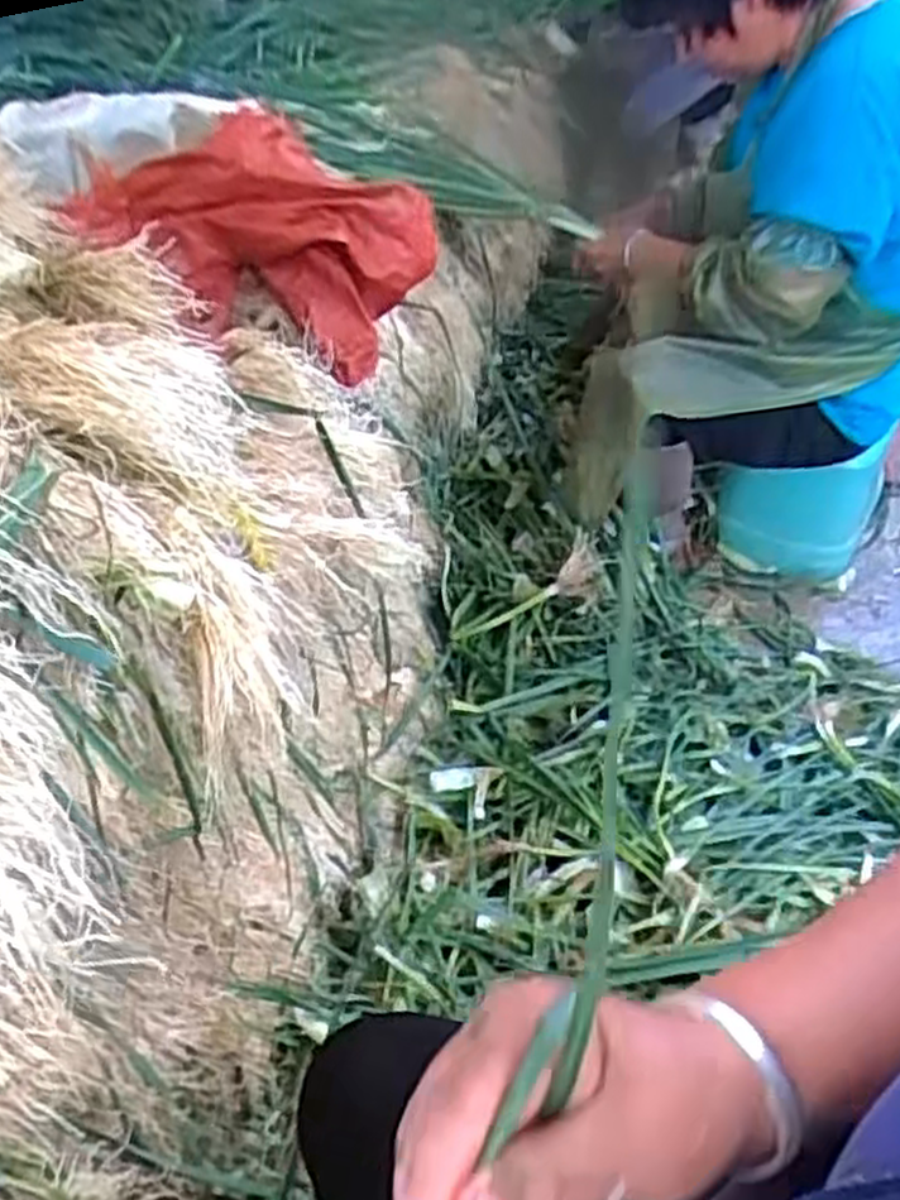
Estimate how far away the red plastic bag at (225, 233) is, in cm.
87.4
